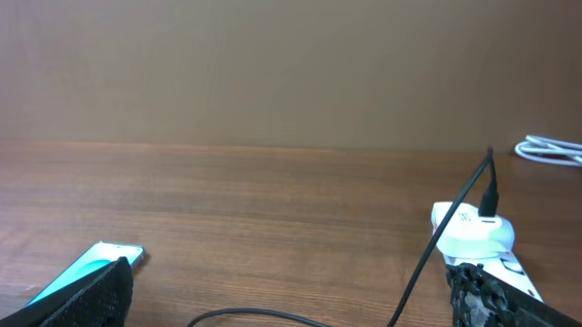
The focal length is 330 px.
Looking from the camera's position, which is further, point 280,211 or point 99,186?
point 99,186

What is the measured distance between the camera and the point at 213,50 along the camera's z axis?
23.44 inches

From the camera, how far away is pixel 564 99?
0.55m

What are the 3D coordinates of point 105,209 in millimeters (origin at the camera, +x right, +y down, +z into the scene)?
(-264, 65, 475)

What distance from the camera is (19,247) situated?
1.326 ft

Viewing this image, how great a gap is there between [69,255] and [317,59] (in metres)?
0.46

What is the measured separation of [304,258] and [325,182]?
6.88 inches

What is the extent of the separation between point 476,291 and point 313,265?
0.29 meters

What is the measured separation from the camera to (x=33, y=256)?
0.39 meters

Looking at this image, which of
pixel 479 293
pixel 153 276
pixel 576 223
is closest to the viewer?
pixel 479 293

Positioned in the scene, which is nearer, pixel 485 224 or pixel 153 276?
pixel 485 224

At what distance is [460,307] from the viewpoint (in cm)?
9.2

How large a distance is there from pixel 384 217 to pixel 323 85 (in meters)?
0.27

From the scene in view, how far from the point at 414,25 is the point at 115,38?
20.89 inches

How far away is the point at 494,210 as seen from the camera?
0.33 m

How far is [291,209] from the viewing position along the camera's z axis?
18.14 inches

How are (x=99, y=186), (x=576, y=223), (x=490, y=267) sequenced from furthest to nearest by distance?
(x=99, y=186)
(x=576, y=223)
(x=490, y=267)

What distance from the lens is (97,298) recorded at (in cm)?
7.9

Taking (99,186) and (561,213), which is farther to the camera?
(99,186)

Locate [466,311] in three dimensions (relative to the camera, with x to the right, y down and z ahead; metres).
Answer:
(0.047, 0.039, 0.088)

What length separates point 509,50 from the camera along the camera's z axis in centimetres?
53.2

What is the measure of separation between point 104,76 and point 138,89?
7.0cm

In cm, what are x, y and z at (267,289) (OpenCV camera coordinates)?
(-2.3, 12.6, 33.6)
